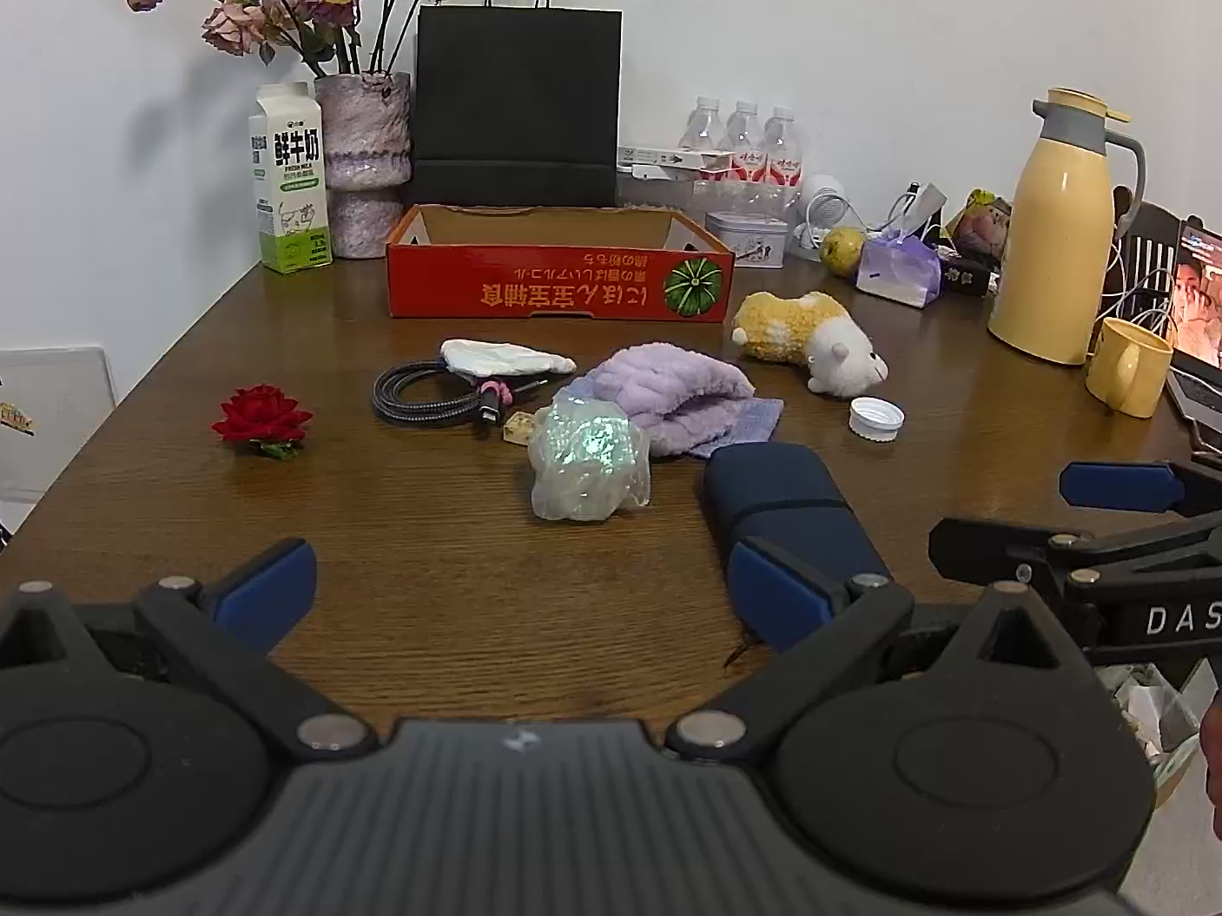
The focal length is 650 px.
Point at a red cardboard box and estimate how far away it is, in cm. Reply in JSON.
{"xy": [452, 260], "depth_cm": 58.6}
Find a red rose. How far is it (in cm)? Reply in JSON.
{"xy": [264, 418], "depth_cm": 37.2}
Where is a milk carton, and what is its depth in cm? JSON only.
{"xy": [288, 139], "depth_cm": 70.5}
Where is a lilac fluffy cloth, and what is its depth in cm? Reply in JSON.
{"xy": [683, 398], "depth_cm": 36.9}
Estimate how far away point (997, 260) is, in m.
0.913
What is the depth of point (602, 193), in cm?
80.8
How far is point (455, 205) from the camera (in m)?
0.799
